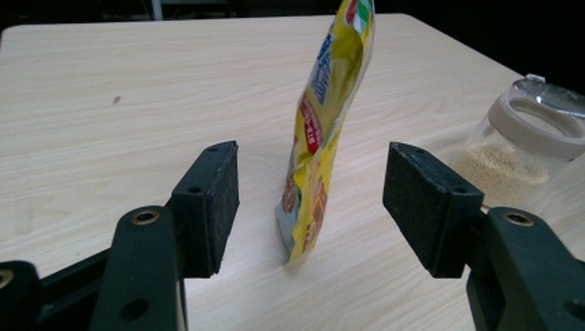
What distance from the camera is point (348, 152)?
1.080ft

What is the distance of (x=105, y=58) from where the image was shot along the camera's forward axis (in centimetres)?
38.6

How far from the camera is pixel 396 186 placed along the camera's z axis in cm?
10.0

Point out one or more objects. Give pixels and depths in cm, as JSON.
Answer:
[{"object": "pouch", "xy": [324, 124], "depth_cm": 14.4}]

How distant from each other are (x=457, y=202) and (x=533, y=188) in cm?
27.0

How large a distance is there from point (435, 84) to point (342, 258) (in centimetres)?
37.8

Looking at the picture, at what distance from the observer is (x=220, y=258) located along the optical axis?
0.084 m

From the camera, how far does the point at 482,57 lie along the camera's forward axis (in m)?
0.620

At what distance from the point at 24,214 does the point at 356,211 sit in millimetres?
262

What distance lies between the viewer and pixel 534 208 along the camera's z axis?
0.313 metres

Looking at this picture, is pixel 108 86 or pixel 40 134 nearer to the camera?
pixel 40 134

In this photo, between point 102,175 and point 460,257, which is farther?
point 102,175

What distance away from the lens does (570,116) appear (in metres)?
0.262

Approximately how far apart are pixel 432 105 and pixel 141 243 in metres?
0.454

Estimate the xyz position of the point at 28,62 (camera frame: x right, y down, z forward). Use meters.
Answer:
(-0.313, -0.122, 0.352)

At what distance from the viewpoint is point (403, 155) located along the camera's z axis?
96 mm

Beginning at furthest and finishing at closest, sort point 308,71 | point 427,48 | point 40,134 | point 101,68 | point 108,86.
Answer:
point 427,48 → point 308,71 → point 101,68 → point 108,86 → point 40,134

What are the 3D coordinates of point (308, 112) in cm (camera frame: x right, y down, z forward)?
(0.8, -2.7, 15.4)
